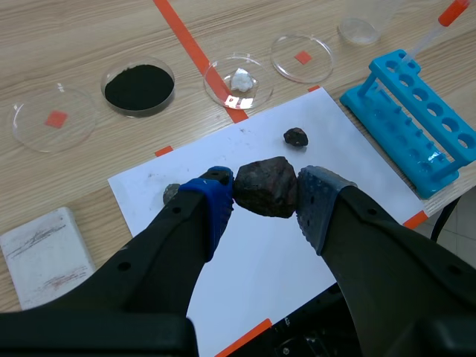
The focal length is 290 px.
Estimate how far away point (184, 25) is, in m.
0.42
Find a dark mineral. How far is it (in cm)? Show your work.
Location: (294, 137)
Edge pixels: (284, 140), (306, 135)
Apparent span = sqrt((306 - 284)^2 + (140 - 135)^2) = 23 px
Physical span ≈ 2.5 cm
Distance from the camera = focal length * physical span / apparent span = 290 * 2.5 / 23 = 31.5 cm
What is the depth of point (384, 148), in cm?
35.5
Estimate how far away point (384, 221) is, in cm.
9.5
